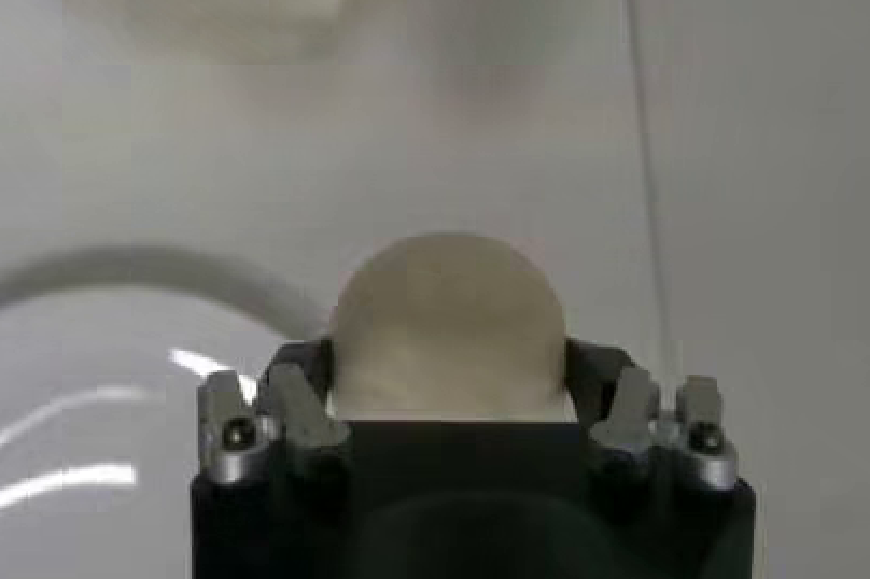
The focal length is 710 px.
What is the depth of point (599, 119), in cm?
50.1
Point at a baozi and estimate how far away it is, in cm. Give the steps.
Position in the image: (448, 328)
Edge pixels: (330, 327), (565, 327)
Size in pixels = 565 - 330 = 235 px
Real size: about 7.5 cm
Depth = focal length * real size / size in pixels = 710 * 7.5 / 235 = 22.7 cm
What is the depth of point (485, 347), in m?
0.213
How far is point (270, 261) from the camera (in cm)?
43.7
